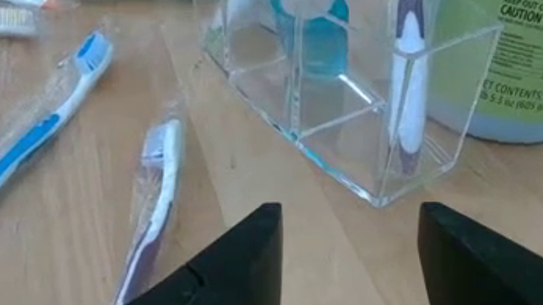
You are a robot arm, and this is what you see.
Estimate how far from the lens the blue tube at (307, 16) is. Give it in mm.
About 220 mm.
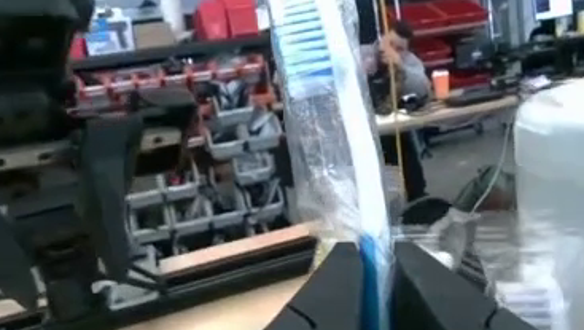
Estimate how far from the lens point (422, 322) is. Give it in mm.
About 76 mm.
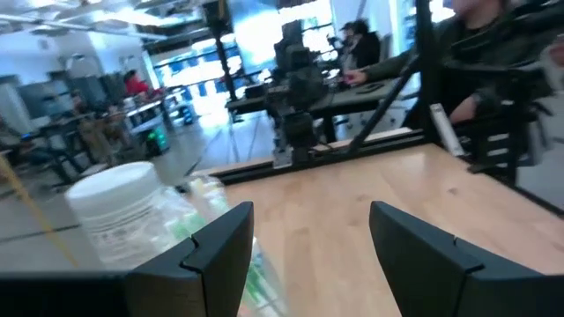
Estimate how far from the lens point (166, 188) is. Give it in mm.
About 386 mm.
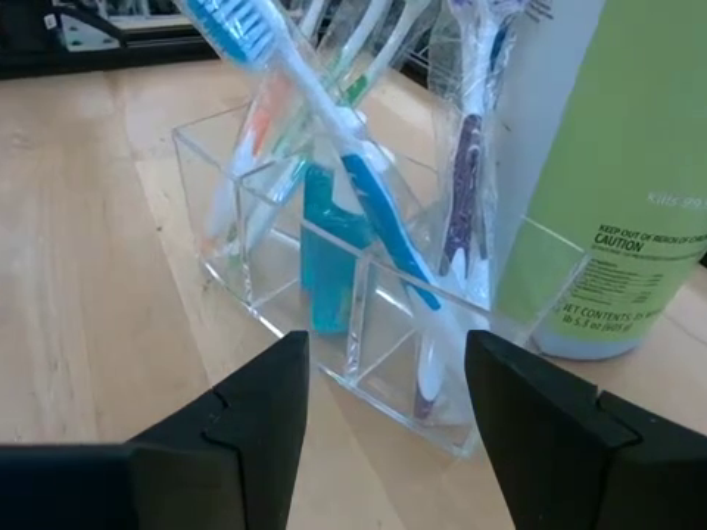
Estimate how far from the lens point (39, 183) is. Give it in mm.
About 313 mm.
